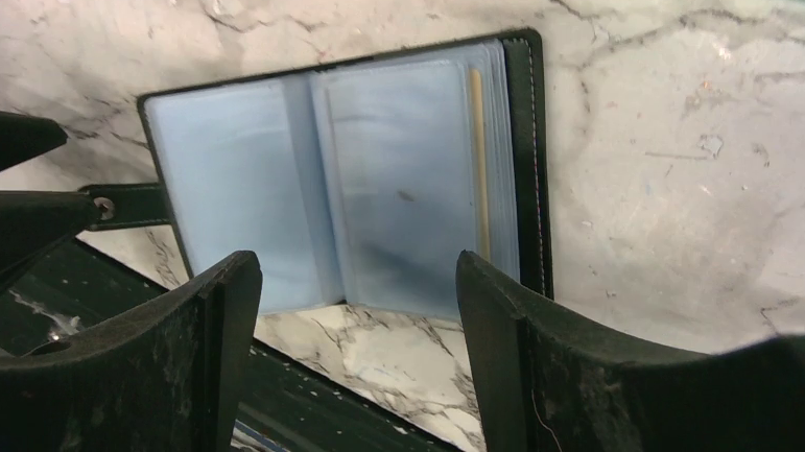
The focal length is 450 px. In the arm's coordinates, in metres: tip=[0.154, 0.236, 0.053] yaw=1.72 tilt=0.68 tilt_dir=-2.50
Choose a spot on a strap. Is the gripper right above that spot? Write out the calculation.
Strap: pixel (131, 204)
Where the gripper would land: (384, 234)
Offset right in the image ≈ -0.122 m
Offset up in the image ≈ 0.003 m
Image right, in the arm's axes = (cos(yaw), sin(yaw)) = (cos(1.72), sin(1.72)) = (-0.149, 0.989)
Image up, in the arm's axes = (-sin(yaw), cos(yaw)) = (-0.989, -0.149)
Move = offset right × image right + offset up × image up = -0.122 × (-0.149, 0.989) + 0.003 × (-0.989, -0.149) = (0.015, -0.121) m
New position = tip + move = (0.154, 0.236) + (0.015, -0.121) = (0.169, 0.115) m
Length of the move = √(0.015² + (-0.121)²) = 0.122 m
Lined up (within 0.02 m)? 0.122 ≥ 0.02, so no
